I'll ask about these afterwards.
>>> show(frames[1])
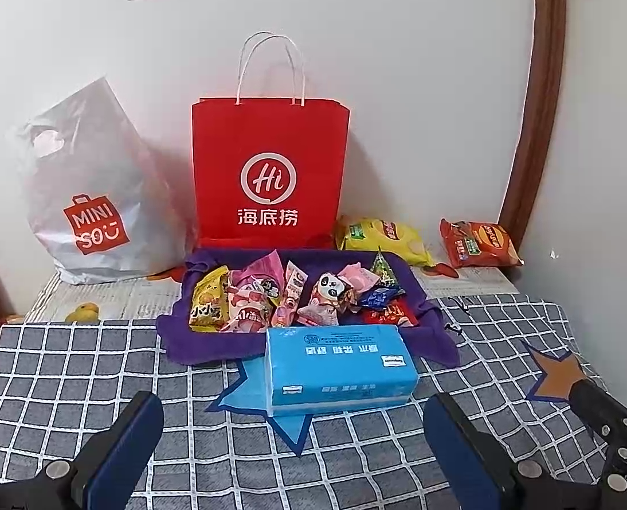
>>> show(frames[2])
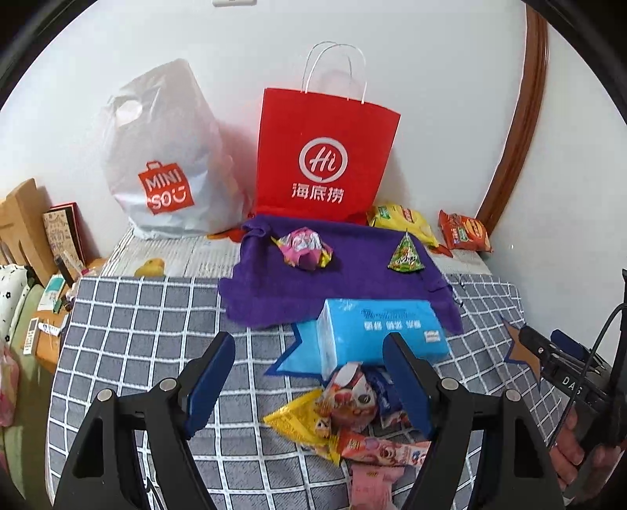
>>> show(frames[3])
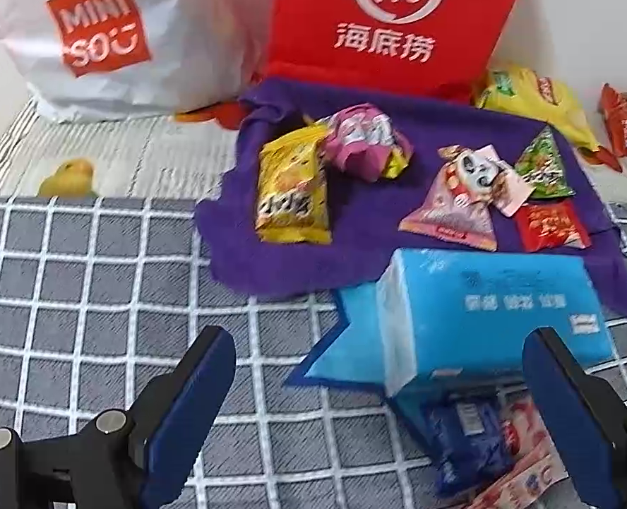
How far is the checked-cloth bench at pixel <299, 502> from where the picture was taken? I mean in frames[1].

25.5 centimetres

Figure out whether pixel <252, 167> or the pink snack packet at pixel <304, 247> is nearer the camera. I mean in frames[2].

The pink snack packet at pixel <304, 247>

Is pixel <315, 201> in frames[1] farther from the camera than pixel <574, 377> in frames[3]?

Yes

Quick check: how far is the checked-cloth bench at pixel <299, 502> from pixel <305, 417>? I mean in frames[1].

10.2 centimetres

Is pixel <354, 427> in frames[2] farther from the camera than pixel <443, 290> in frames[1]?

No

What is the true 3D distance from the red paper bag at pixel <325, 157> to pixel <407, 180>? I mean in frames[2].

28.4 centimetres

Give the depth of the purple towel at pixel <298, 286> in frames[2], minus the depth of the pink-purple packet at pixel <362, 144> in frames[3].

5.1 centimetres

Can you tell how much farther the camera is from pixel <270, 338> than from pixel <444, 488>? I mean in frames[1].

9.6 centimetres

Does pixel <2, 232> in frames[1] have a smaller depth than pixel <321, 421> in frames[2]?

No

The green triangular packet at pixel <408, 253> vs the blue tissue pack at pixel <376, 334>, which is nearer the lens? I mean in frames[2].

The blue tissue pack

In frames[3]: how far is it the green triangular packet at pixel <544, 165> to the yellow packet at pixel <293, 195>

25.8 centimetres

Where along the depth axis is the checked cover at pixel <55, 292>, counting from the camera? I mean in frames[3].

28.3 centimetres

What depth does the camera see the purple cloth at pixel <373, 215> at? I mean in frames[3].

36.1 centimetres

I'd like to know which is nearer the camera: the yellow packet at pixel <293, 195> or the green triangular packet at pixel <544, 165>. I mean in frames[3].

The yellow packet

